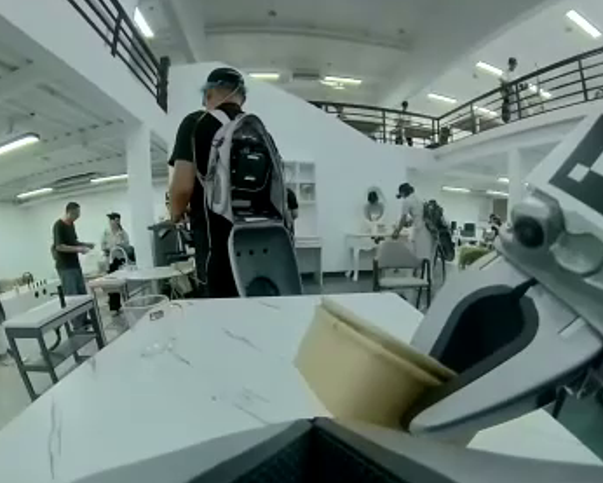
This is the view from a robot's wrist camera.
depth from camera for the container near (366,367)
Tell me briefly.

About 0.12 meters from the camera.

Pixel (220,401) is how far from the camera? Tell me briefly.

Roughly 0.30 meters.

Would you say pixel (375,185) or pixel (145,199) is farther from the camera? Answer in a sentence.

It would be pixel (375,185).

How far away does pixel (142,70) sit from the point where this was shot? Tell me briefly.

About 3.31 meters.

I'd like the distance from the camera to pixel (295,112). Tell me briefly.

4.36 meters.

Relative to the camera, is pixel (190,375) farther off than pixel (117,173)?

no

